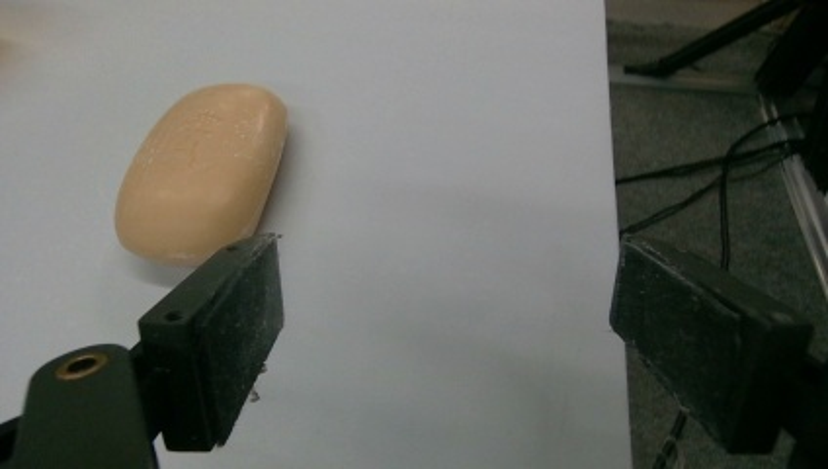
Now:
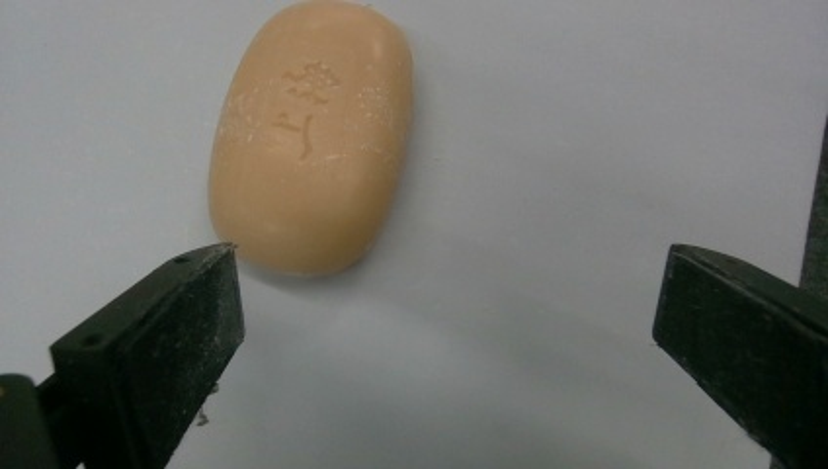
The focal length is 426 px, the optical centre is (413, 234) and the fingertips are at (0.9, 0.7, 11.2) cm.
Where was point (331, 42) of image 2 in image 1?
[218, 99]
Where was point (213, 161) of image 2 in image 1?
[122, 183]
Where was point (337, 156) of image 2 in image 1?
[215, 162]
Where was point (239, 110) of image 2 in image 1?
[146, 147]
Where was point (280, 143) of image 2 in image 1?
[172, 159]
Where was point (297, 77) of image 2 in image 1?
[191, 121]
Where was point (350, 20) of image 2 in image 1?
[235, 88]
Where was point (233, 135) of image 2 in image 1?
[139, 162]
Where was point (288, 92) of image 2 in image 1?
[183, 131]
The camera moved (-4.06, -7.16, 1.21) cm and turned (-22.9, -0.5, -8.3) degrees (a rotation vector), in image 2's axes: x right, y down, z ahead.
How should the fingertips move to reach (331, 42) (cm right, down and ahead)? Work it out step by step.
Same point in image 1: (218, 99)
Lens distortion: small
With the camera's turn undone = (218, 99) rotated by (22.9, 0.5, 8.3) degrees = (212, -166)
Shift in y = -166 − 42 = -208 px
Pixels from centre = -166 − 234 = -400 px
Depth = (focal length × move down − pixels from centre × move ahead) / shift = (426 × (-7.16) − (-400) × 1.21) / (-208) = (-3050.16 − (-484)) / (-208) = -2566.16 / (-208) = 12.3 cm
Right of the camera = (x − centre x) × depth / focal length = (331 − 413) × 12.3 / 426 = -2.4 cm
Down from the camera = (y − centre y) × depth / focal length = (42 − 234) × 12.3 / 426 = -5.5 cm
From the fingertips = (right, down, depth) − fingertips = (-2.4, -5.5, 12.3) − (0.9, 0.7, 11.2) = (-3.3, -6.2, 1.1) cm
Between the fingers? no
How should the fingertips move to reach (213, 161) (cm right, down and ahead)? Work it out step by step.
Same point in image 1: (122, 183)
Lens distortion: small
With the camera's turn undone = (122, 183) rotated by (22.9, 0.5, 8.3) degrees = (105, -60)
Shift in y = -60 − 161 = -221 px
Pixels from centre = -60 − 234 = -294 px
Depth = (focal length × move down − pixels from centre × move ahead) / shift = (426 × (-7.16) − (-294) × 1.21) / (-221) = (-3050.16 − (-355.74)) / (-221) = -2694.42 / (-221) = 12.2 cm
Right of the camera = (x − centre x) × depth / focal length = (213 − 413) × 12.2 / 426 = -5.7 cm
Down from the camera = (y − centre y) × depth / focal length = (161 − 234) × 12.2 / 426 = -2.1 cm
From the fingertips = (right, down, depth) − fingertips = (-5.7, -2.1, 12.2) − (0.9, 0.7, 11.2) = (-6.6, -2.8, 1.0) cm
Between the fingers? no
